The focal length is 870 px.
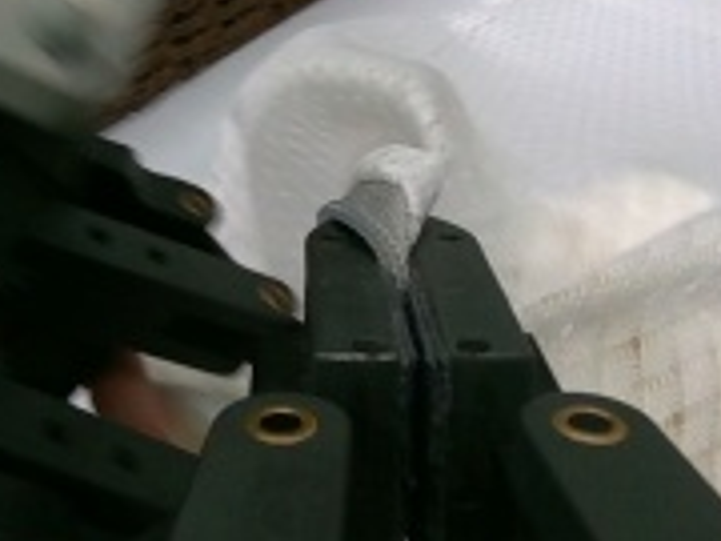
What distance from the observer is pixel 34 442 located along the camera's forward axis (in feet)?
0.29

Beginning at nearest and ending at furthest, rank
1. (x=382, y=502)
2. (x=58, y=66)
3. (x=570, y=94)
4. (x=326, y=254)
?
(x=58, y=66) < (x=382, y=502) < (x=326, y=254) < (x=570, y=94)

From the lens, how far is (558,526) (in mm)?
78

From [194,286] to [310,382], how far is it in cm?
3.6

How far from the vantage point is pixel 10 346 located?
0.436 feet

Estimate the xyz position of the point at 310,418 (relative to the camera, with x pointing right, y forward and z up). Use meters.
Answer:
(-0.005, 0.088, -0.015)

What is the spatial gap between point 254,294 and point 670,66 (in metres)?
0.25

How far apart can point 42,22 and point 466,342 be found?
0.06m

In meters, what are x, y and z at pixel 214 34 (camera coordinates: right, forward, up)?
(-0.060, 0.348, 0.097)

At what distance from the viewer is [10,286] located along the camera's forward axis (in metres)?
0.12

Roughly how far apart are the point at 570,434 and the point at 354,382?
1.01 inches

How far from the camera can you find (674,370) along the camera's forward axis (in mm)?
176

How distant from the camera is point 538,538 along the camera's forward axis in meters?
0.08

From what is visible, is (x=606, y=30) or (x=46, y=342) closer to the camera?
(x=46, y=342)

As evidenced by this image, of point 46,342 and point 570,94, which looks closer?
point 46,342

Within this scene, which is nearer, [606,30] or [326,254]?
[326,254]

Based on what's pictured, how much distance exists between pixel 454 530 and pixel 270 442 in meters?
0.03

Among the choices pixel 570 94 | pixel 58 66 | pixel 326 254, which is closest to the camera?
pixel 58 66

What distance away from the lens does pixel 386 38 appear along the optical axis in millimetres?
364

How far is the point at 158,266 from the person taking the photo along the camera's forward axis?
0.13m

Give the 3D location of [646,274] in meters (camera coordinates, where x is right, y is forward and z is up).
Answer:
(0.056, 0.175, -0.001)

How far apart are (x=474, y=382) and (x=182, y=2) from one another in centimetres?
27.0

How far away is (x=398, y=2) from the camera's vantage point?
0.39 metres
